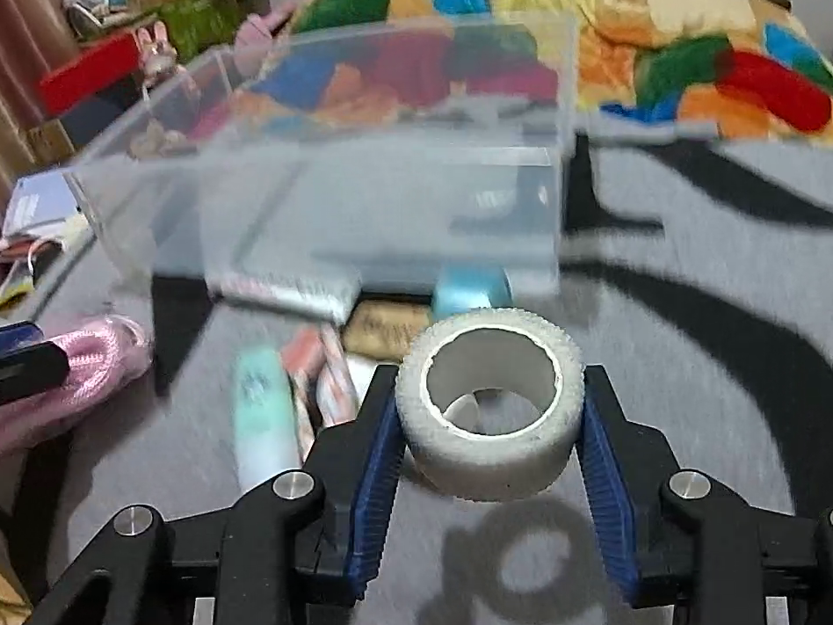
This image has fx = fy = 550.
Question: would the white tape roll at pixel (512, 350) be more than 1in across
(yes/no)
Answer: yes

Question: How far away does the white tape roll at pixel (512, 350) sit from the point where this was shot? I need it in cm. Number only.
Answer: 12.1

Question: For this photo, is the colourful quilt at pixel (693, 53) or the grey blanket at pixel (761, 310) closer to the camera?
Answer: grey blanket

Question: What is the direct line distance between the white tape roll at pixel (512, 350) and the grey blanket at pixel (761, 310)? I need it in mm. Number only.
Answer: 133

